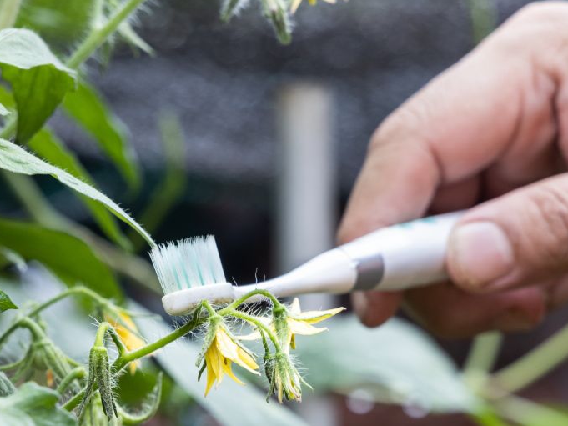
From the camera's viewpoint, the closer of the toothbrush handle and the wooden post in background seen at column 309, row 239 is the toothbrush handle.
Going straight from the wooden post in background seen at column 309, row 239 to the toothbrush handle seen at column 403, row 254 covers 11.5 inches.
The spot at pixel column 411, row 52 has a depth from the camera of 26.7 inches.
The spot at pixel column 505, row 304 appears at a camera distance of 18.5 inches.
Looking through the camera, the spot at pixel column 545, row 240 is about 15.4 inches away.
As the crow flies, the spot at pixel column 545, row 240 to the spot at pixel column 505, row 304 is 3.2 inches.
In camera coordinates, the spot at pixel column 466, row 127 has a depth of 17.4 inches.
